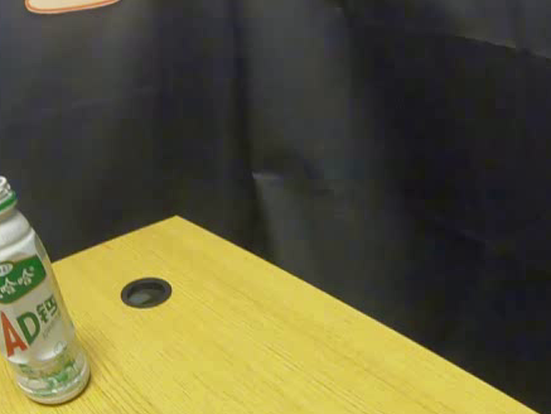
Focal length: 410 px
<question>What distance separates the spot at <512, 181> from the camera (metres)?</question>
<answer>0.56 metres</answer>
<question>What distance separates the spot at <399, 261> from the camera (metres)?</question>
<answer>0.69 metres</answer>
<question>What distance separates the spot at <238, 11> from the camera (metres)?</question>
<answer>0.72 metres</answer>
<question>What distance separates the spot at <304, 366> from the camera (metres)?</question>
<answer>0.29 metres</answer>
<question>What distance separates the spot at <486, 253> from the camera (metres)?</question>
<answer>0.60 metres</answer>
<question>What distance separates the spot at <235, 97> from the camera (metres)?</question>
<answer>0.77 metres</answer>
